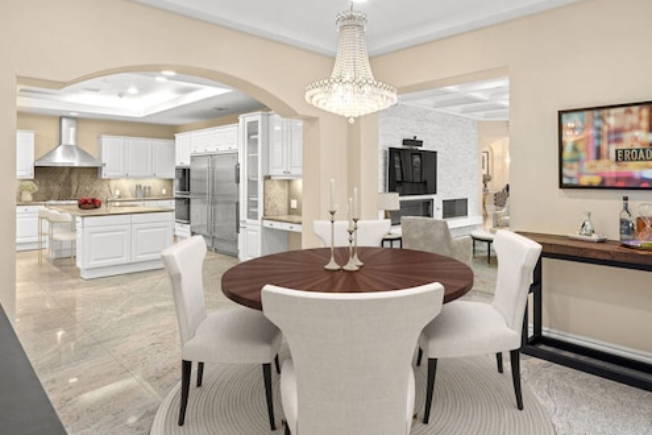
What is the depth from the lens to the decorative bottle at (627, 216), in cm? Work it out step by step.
Opposite edges: (627, 196), (626, 240)
True span across the view ≈ 31.5 cm
Span in the image = sqrt((627 - 626)^2 + (240 - 196)^2) = 44 px
Focal length ≈ 430 px
Distance from the camera = focal length * true span / span in the image = 430 * 31.5 / 44 = 307.8 cm
